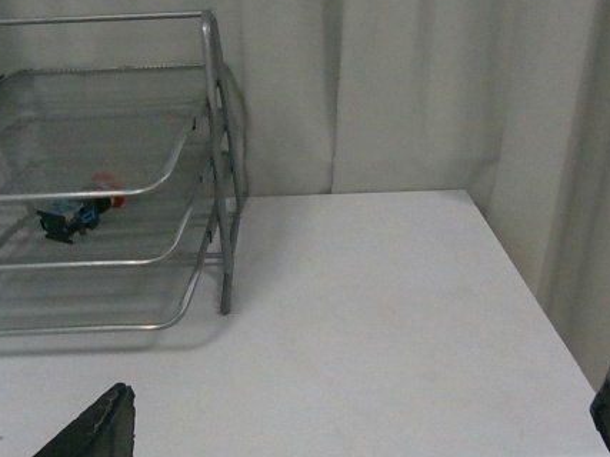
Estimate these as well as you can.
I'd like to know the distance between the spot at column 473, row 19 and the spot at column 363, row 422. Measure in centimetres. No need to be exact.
49 centimetres
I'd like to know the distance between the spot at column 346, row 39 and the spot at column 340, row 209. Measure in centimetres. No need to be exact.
22 centimetres
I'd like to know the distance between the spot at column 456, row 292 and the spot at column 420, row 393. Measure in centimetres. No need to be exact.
17 centimetres
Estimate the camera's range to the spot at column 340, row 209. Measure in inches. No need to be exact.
31 inches
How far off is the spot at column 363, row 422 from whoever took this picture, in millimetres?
440 millimetres
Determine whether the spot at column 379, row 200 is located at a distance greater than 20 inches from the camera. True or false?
True
